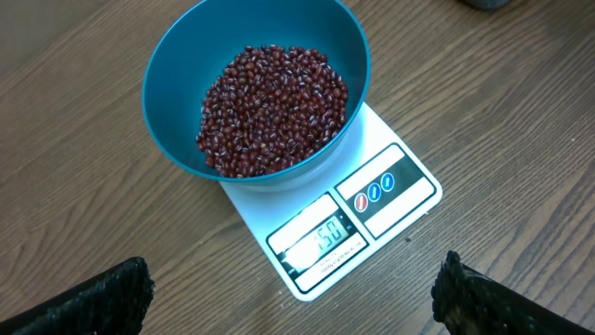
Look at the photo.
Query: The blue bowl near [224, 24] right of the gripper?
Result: No
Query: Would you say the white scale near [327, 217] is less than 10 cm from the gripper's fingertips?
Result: No
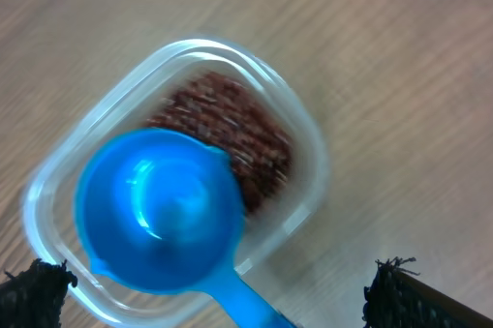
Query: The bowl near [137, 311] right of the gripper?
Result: No
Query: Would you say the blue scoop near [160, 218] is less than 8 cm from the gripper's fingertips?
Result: No
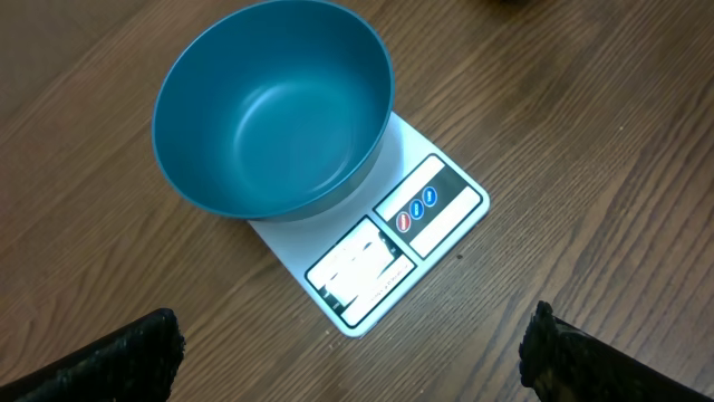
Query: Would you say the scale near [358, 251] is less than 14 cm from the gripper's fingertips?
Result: No
